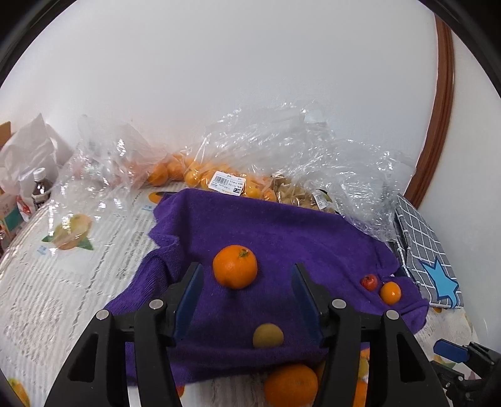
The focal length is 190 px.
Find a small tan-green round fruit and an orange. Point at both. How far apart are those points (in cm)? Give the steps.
Small tan-green round fruit: pixel (268, 335), depth ≈ 12.6 cm
Orange: pixel (235, 265), depth ≈ 16.6 cm
Offset across the image ≈ 5.5 cm
Depth offset = 16.6 − 12.6 = 4.0 cm
Total distance = √(offset across the image² + depth offset²) = √(5.5² + 4.0²) = 6.8 cm
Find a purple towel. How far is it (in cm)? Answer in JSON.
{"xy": [197, 224], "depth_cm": 23.8}
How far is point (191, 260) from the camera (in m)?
0.191
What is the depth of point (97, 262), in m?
0.155
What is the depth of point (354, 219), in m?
0.300
